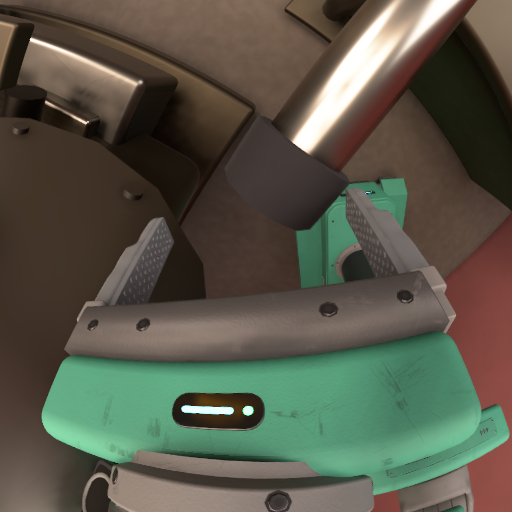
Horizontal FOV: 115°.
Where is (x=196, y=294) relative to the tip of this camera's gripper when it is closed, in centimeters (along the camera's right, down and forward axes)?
(-5.0, 5.7, 6.1)

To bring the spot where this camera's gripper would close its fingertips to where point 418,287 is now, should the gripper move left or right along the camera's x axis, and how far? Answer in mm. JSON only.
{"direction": "right", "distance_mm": 44}

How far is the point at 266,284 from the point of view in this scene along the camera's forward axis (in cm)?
133.2

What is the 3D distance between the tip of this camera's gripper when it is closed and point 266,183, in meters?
0.027

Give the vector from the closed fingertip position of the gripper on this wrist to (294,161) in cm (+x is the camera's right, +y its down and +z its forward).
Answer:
(2.0, -2.3, -3.1)

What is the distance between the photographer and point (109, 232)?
0.638ft

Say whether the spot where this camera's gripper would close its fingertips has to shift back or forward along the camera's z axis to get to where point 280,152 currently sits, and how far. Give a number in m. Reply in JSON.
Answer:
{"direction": "back", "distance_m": 0.032}

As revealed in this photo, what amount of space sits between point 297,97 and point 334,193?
5.8 centimetres

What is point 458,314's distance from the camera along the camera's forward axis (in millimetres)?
1110

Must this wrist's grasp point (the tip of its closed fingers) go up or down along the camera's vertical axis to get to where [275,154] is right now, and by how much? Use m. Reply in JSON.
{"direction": "up", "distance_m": 0.027}

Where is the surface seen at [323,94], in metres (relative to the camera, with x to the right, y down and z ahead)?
(0.034, -0.082, 0.108)

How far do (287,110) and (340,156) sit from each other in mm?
39

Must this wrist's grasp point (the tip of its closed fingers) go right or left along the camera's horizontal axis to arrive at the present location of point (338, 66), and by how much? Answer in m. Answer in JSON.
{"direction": "right", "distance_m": 0.043}

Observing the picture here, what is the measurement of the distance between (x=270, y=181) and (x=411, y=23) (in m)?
0.120

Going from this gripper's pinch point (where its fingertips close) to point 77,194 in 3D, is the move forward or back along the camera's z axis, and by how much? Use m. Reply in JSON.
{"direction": "forward", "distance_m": 0.044}

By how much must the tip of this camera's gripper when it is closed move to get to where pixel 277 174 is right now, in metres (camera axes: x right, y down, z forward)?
(0.012, -0.017, -0.026)

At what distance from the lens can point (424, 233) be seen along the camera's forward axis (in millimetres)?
1107

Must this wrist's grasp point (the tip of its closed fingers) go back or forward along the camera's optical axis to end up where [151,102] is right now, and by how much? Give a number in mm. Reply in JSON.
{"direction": "forward", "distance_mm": 268}

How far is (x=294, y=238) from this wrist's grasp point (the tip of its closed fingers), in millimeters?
1016

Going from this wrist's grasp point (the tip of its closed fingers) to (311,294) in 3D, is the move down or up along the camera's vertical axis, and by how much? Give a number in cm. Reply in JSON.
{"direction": "down", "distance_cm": 3.4}
